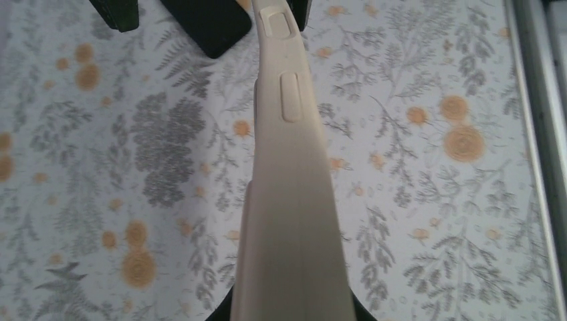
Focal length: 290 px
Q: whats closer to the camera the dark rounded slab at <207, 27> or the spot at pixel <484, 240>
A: spot at pixel <484, 240>
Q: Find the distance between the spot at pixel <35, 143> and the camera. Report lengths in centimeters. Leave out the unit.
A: 41.1
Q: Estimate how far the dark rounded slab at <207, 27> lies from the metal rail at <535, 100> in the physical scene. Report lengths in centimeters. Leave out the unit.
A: 39.0
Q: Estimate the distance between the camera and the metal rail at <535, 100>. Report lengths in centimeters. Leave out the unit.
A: 30.3
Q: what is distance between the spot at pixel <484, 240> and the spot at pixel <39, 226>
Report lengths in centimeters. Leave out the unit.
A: 54.1
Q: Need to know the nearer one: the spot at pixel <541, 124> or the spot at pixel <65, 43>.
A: spot at pixel <541, 124>
